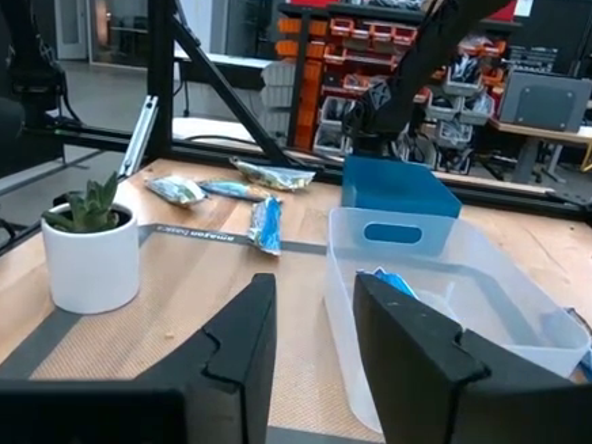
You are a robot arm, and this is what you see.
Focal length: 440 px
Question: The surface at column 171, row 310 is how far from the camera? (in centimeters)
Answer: Its depth is about 37.2cm.

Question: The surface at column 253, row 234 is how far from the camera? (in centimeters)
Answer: Its depth is about 49.6cm.

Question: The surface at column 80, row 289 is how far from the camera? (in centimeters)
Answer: Its depth is about 34.3cm.

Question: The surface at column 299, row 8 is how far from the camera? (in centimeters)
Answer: Its depth is about 234.2cm.

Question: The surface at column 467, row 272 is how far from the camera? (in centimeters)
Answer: Its depth is about 42.8cm.

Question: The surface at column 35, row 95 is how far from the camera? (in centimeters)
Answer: Its depth is about 72.6cm.

